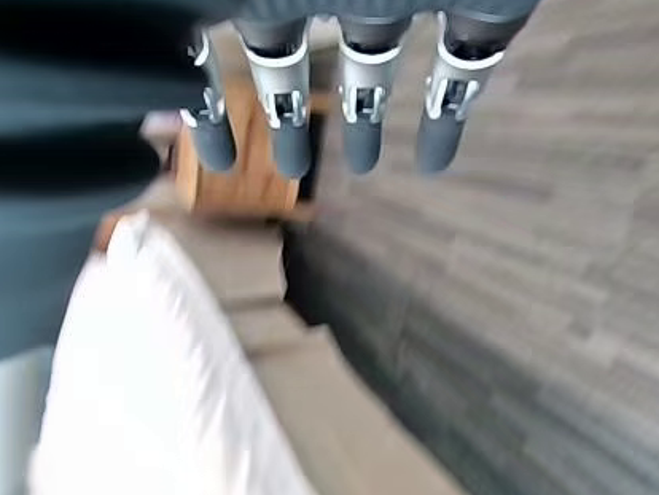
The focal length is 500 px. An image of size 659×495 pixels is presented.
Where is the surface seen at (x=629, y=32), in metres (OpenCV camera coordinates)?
(0.410, -0.295, 0.713)

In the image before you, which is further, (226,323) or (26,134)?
(226,323)

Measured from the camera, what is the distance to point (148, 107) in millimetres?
66

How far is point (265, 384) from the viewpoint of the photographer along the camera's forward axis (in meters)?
0.801

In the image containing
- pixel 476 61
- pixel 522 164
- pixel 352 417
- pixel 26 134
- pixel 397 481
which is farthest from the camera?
pixel 522 164

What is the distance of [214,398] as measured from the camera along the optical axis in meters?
0.722

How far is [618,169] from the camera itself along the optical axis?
0.728 m

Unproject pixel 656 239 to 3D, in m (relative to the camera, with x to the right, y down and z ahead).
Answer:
(0.428, -0.011, 0.686)

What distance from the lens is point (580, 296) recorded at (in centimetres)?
77.4

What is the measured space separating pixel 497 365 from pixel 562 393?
0.405 feet

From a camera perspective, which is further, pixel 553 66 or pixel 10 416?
pixel 553 66

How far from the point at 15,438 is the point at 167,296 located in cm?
88.9

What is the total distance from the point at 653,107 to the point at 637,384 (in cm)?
37.1

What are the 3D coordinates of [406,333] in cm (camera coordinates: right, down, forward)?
(16.9, 18.9, 111.4)

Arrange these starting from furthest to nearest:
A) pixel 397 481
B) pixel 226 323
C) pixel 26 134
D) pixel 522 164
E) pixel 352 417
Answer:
1. pixel 226 323
2. pixel 522 164
3. pixel 352 417
4. pixel 397 481
5. pixel 26 134

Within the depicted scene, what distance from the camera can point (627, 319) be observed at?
71.7 centimetres

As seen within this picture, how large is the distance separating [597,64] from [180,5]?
0.838 m

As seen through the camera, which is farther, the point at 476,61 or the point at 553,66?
the point at 553,66

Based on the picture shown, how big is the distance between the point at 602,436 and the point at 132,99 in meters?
0.848

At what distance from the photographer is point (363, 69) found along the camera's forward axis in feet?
0.451

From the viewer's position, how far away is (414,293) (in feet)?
3.588

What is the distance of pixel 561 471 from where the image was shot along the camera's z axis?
0.797 metres

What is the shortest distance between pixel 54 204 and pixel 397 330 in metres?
1.110
